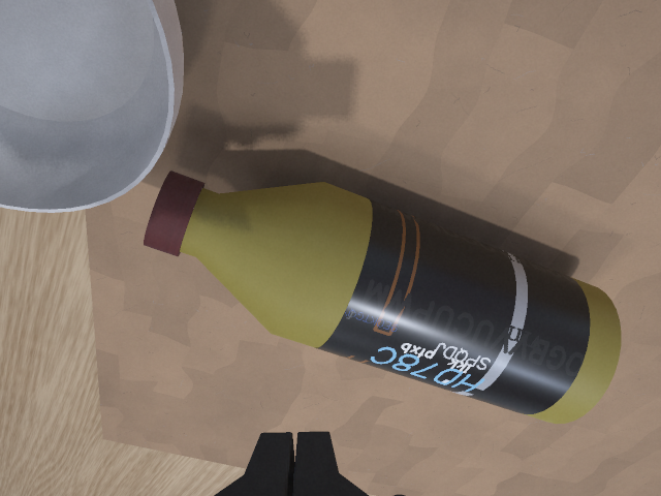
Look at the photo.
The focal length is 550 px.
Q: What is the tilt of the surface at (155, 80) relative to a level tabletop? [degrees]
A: 41 degrees
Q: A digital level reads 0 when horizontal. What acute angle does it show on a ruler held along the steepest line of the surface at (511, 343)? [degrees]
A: 38 degrees
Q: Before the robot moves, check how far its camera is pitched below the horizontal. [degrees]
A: 45 degrees
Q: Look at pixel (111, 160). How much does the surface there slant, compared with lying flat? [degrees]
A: 63 degrees
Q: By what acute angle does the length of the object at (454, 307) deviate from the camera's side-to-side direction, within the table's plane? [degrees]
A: 22 degrees
